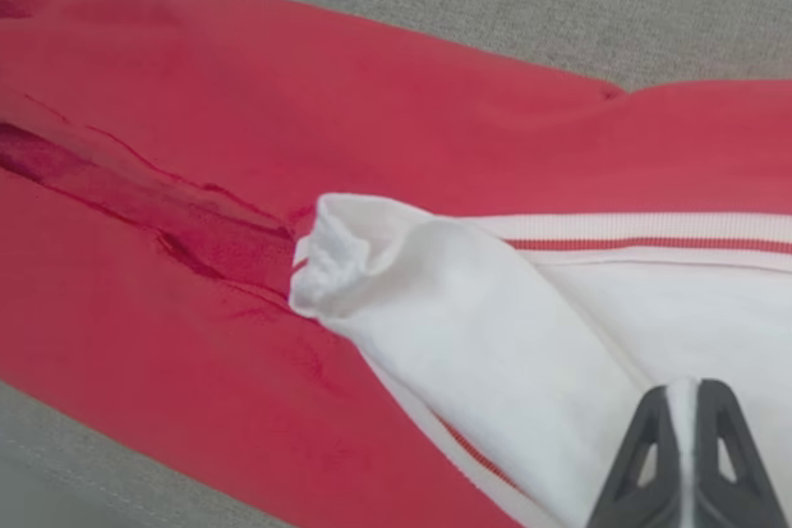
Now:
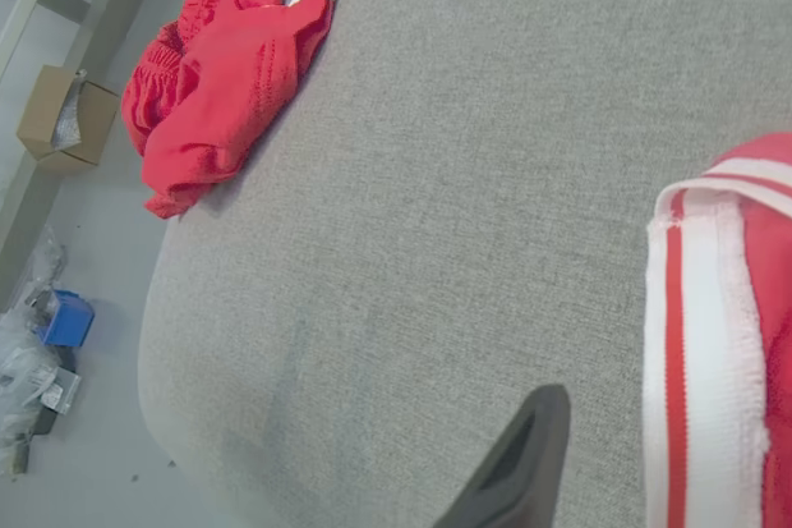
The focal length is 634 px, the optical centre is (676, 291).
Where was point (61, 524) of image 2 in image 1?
out of view
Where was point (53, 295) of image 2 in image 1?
out of view
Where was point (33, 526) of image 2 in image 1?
out of view
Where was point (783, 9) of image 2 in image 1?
out of view
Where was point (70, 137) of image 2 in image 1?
out of view
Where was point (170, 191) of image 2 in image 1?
out of view
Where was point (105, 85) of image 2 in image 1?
out of view
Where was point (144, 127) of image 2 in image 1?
out of view
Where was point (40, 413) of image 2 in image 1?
out of view
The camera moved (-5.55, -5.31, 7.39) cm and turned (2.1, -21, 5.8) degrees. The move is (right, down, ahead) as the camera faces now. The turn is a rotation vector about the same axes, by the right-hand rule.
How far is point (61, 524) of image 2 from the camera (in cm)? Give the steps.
Match in image 1: out of view, so can't triangulate
Estimated depth ≈ 145.8 cm
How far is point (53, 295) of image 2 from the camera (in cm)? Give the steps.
Match in image 1: out of view, so can't triangulate
Estimated depth ≈ 158.0 cm
